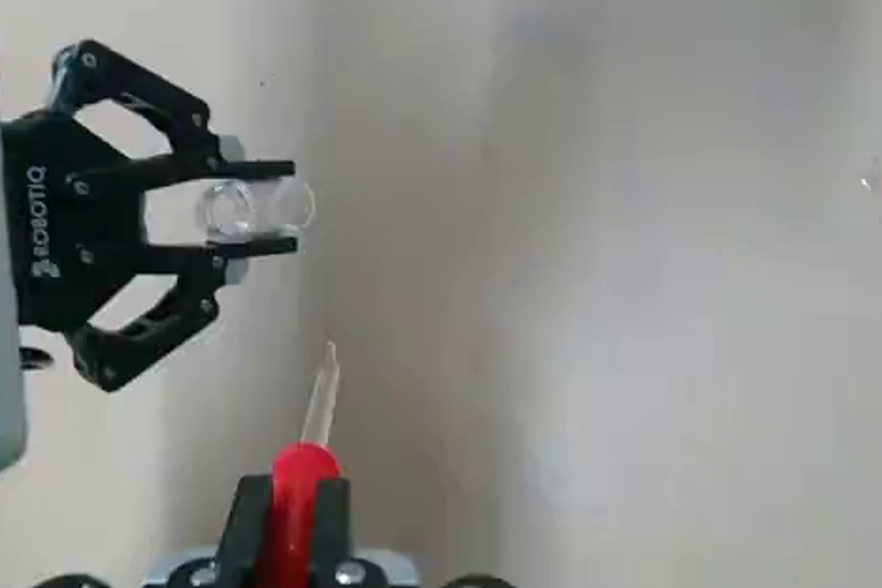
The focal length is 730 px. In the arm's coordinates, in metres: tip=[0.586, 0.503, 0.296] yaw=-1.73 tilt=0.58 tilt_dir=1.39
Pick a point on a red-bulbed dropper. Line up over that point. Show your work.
Red-bulbed dropper: pixel (302, 487)
Going straight down, the gripper lands at: (617, 309)
Gap right in the image ≈ 0.004 m
Gap up in the image ≈ 0.008 m (as if seen from straight overhead; perspective puts the point's pixel below the landing spot)
Image right, in the arm's axes = (cos(yaw), sin(yaw)) = (cos(-1.73), sin(-1.73)) = (-0.159, -0.987)
Image up, in the arm's axes = (-sin(yaw), cos(yaw)) = (0.987, -0.159)
Move = gap right * image right + gap up * image up = 0.004 * (-0.159, -0.987) + 0.008 * (0.987, -0.159) = (0.007, -0.005) m
New position = tip + move = (0.586, 0.503) + (0.007, -0.005) = (0.593, 0.498) m
Length of the move = sqrt(0.007^2 + (-0.005)^2) = 0.009 m
Lined up before the move (within 0.02 m)? 0.009 < 0.02, so yes
